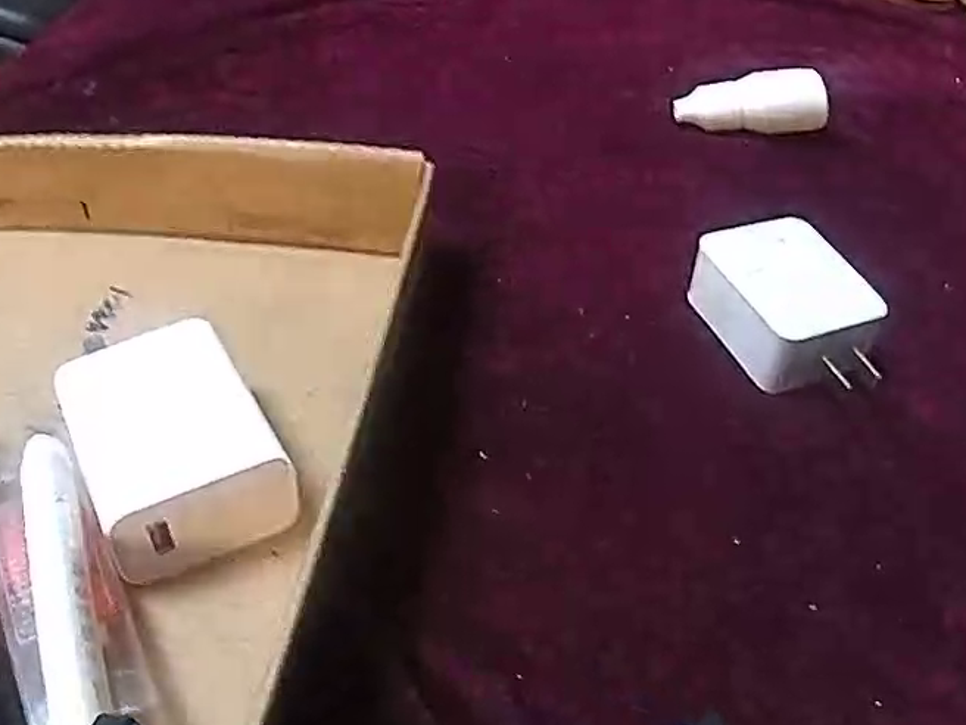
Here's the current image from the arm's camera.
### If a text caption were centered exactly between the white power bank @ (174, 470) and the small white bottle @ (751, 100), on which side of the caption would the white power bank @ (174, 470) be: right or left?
left

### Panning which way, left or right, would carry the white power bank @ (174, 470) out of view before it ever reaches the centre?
right

